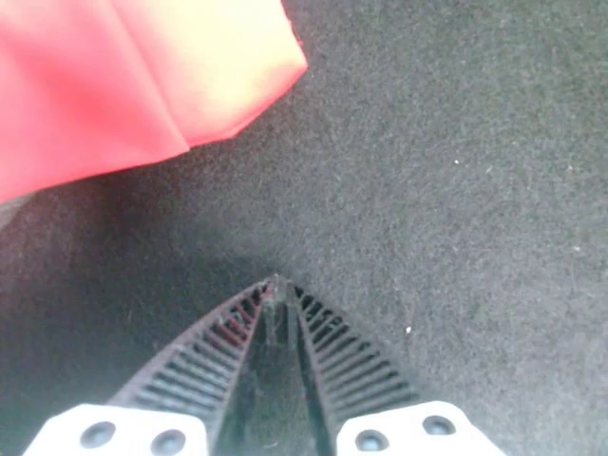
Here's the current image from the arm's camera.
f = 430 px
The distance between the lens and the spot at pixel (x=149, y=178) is 14.0 centimetres.
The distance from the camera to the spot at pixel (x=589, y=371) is 12.6 centimetres.
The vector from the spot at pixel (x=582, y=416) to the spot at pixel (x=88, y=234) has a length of 16.1 centimetres.
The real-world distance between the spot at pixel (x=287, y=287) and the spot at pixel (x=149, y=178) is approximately 5.9 centimetres.
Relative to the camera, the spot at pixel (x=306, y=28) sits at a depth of 14.1 centimetres.
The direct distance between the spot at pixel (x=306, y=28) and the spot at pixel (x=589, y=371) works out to 13.7 centimetres.
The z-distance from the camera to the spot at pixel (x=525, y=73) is 13.5 centimetres.
